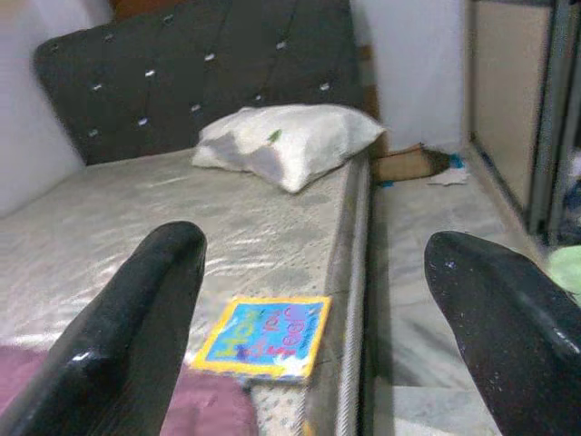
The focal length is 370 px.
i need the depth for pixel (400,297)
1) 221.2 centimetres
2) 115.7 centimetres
2
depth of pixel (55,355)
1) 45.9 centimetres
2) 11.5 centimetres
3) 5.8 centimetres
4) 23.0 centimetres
3
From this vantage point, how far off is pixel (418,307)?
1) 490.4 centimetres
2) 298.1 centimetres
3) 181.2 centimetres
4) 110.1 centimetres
4
